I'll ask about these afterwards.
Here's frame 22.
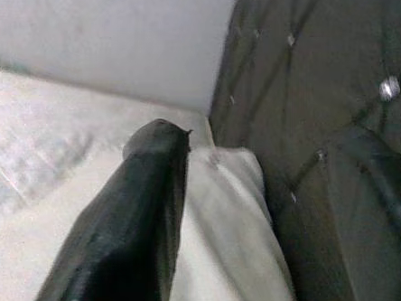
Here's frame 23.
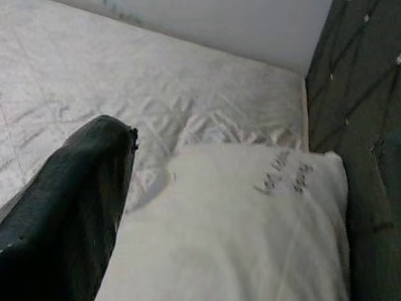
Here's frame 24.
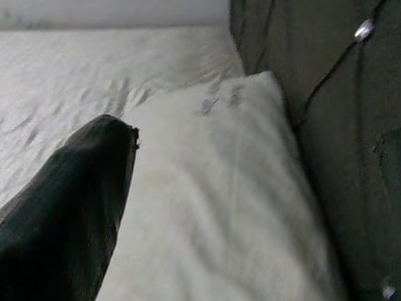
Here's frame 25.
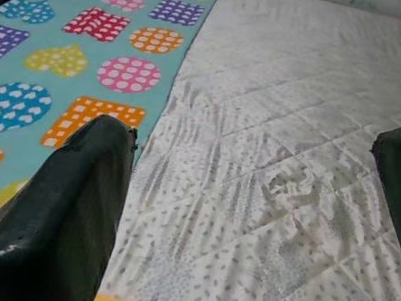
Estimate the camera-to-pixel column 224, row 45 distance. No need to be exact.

Approximately 90 cm.

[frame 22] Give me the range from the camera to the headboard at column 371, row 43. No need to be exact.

Approximately 32 cm.

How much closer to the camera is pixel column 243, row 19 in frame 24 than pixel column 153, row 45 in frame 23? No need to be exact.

29 cm.

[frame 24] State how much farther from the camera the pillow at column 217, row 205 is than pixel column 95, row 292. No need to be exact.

Approximately 29 cm.

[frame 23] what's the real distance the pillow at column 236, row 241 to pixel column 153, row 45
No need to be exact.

Approximately 100 cm.

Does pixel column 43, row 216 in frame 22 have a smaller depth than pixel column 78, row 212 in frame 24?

No.

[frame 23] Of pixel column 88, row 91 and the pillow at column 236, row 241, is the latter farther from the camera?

No.

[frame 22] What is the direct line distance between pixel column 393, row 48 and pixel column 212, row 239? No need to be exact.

Approximately 22 cm.

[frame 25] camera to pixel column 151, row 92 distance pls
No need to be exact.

Approximately 73 cm.

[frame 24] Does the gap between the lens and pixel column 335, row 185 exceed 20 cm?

Yes.

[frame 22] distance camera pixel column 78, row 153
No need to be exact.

Approximately 85 cm.

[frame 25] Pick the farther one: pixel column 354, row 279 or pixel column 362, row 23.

Pixel column 362, row 23.

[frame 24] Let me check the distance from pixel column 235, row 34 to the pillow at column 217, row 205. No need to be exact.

Approximately 91 cm.

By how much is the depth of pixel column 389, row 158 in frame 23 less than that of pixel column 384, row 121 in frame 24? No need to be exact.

19 cm.

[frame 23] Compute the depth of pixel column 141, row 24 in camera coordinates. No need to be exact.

Approximately 142 cm.

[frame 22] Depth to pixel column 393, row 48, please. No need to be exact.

Approximately 29 cm.

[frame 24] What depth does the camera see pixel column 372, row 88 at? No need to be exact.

Approximately 30 cm.

